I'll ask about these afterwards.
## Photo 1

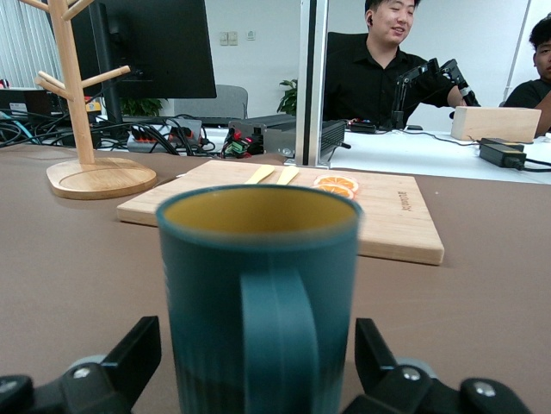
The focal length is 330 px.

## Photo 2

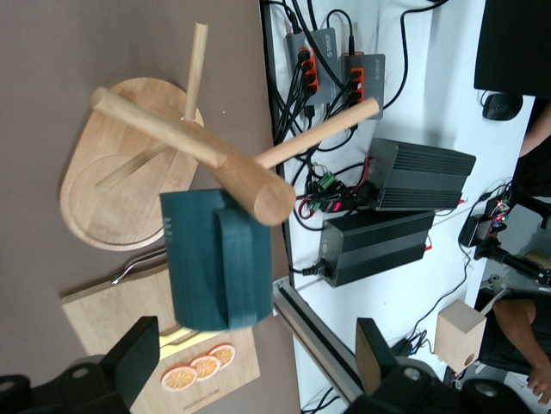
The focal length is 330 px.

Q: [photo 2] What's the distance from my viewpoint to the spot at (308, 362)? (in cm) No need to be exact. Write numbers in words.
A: Seventy-six centimetres
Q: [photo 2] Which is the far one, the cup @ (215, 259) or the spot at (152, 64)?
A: The spot at (152, 64)
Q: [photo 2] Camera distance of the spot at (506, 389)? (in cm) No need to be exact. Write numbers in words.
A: Ten centimetres
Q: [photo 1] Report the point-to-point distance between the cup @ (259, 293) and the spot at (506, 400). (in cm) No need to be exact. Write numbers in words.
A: Seven centimetres
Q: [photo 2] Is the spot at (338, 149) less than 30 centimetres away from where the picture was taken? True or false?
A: False
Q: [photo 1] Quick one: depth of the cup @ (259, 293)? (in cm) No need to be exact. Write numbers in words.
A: Nine centimetres
